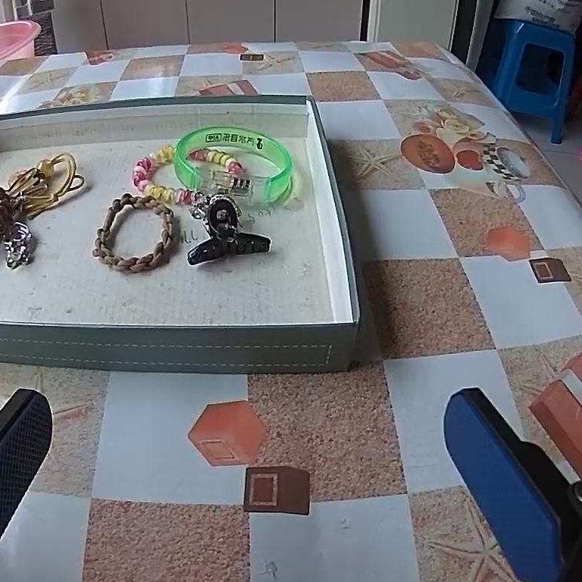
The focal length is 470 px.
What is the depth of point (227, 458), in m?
0.179
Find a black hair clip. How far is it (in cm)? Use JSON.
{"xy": [218, 211], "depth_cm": 25.2}
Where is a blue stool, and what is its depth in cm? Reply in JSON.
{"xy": [546, 101], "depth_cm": 137.3}
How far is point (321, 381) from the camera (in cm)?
20.4
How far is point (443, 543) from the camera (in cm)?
14.7
